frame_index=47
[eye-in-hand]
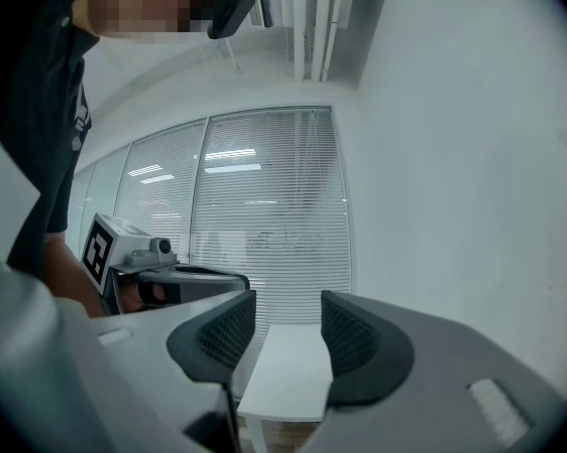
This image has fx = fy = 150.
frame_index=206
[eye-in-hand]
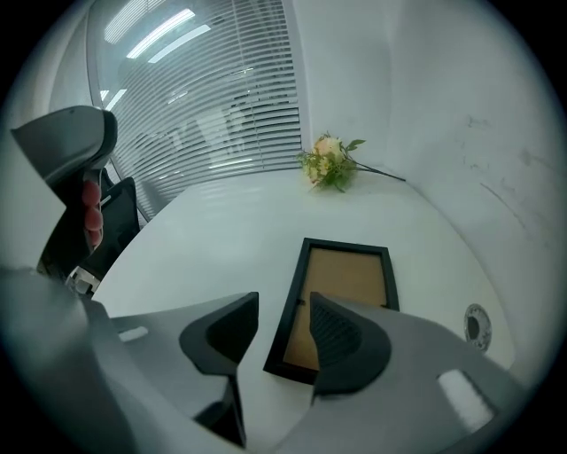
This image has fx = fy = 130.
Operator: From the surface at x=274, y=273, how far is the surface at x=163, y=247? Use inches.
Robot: Around 10.3 in.
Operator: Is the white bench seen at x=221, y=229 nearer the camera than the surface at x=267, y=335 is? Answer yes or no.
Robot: no
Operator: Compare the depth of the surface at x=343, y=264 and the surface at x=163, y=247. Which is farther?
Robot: My answer is the surface at x=163, y=247.
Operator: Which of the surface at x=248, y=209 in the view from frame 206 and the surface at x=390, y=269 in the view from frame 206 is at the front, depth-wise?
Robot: It's the surface at x=390, y=269 in the view from frame 206.
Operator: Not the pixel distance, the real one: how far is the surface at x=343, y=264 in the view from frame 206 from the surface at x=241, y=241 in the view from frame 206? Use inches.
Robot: Close to 6.5 in.
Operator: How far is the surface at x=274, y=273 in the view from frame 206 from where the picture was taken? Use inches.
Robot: 6.7 in from the camera.
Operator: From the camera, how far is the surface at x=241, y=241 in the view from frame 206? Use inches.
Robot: Close to 8.8 in.
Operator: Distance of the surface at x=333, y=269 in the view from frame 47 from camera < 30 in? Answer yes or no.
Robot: no
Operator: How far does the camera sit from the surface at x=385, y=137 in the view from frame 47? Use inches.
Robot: Estimated at 36.2 in.
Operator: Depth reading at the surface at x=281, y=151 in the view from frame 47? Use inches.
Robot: 44.8 in or so.
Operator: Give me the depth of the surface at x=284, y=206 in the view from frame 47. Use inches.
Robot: It's about 42.0 in away.
